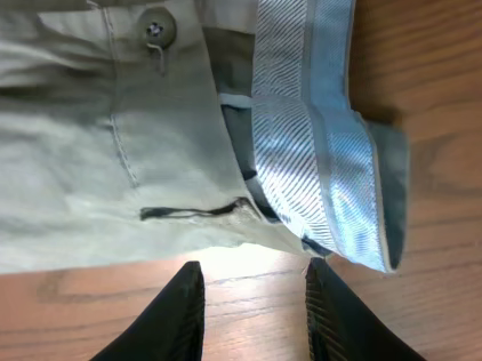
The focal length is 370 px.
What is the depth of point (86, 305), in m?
0.242
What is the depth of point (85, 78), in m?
0.174
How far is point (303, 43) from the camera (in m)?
0.160
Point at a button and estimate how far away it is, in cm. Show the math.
Location: (158, 25)
Opposite edges: (152, 8), (163, 47)
Apparent size = sqrt((163 - 152)^2 + (47 - 8)^2) = 41 px
Actual size ≈ 1.8 cm
Depth = focal length * actual size / apparent size = 370 * 1.8 / 41 = 16.2 cm
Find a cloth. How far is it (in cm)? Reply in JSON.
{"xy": [64, 149], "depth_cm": 17.9}
